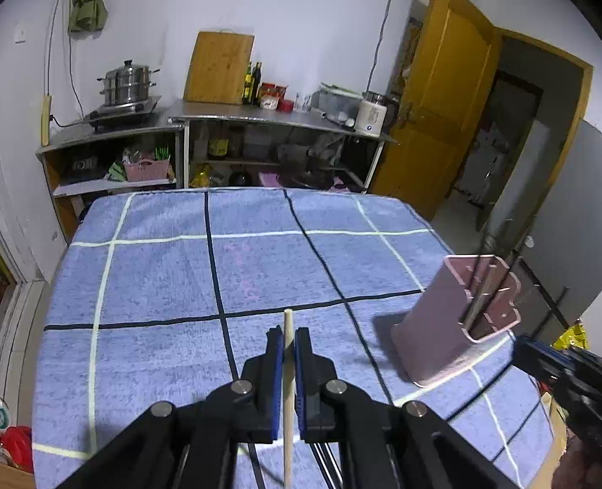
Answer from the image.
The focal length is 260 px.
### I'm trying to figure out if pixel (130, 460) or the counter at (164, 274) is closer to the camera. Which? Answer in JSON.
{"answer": "pixel (130, 460)"}

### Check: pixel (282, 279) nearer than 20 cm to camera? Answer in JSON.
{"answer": false}

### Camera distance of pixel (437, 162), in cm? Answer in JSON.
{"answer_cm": 164.3}

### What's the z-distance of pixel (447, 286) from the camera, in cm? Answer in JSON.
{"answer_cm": 24.0}

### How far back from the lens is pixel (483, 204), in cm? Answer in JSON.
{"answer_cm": 316.9}

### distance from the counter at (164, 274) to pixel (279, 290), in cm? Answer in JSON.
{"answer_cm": 15.9}

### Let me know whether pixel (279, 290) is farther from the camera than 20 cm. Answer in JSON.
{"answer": true}

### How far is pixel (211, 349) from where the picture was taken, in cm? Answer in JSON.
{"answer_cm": 25.3}

